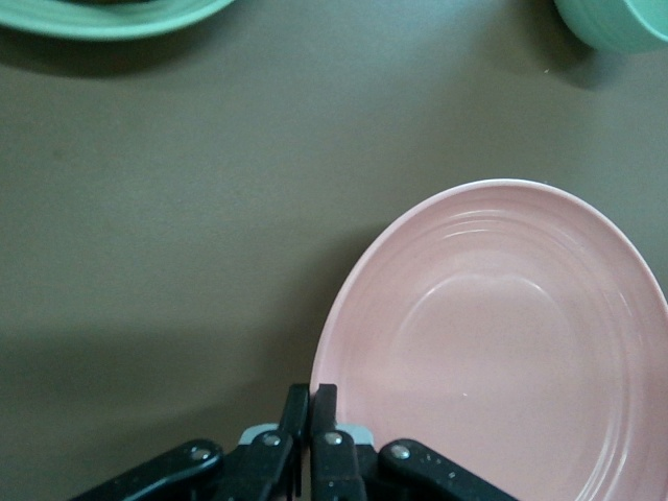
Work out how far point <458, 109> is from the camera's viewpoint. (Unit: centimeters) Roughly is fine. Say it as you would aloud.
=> twenty-six centimetres
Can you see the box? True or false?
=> false
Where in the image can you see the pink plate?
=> <491, 344>
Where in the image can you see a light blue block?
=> no light blue block in view
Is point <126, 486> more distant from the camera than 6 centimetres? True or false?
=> true
